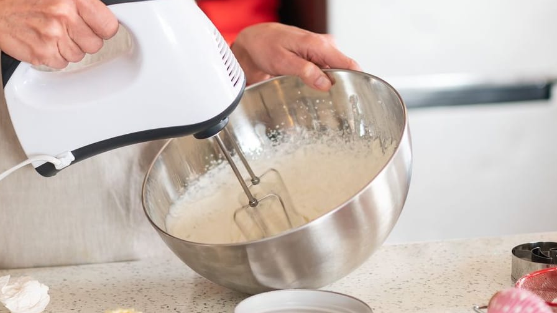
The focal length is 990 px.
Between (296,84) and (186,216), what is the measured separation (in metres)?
0.21

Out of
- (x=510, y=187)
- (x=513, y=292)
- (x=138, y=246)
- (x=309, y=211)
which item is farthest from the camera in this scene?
(x=510, y=187)

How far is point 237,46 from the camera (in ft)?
4.31

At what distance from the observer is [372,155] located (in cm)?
115

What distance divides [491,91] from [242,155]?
1.50 m

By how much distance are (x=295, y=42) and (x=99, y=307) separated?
39 centimetres

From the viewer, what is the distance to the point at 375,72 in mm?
2402

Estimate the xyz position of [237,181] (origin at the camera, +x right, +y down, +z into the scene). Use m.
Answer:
(-0.05, 0.03, 1.17)

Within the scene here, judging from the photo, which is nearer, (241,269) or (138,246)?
(241,269)

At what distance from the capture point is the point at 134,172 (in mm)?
1338

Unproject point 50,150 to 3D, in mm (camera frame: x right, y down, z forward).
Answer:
(-239, -7, 1029)

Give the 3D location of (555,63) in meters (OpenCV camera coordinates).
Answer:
(0.67, -0.23, 2.52)

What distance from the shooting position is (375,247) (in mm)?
1024

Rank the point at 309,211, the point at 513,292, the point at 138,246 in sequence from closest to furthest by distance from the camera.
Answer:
the point at 513,292 → the point at 309,211 → the point at 138,246

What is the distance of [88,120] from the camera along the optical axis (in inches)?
39.4

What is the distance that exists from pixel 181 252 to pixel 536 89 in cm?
172

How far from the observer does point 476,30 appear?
8.05 ft

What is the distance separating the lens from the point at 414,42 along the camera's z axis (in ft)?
7.94

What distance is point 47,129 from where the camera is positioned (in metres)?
1.02

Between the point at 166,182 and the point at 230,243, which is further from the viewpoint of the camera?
the point at 166,182

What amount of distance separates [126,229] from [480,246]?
1.52 ft

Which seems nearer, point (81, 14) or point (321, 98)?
point (81, 14)

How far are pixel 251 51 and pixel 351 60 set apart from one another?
0.47 ft
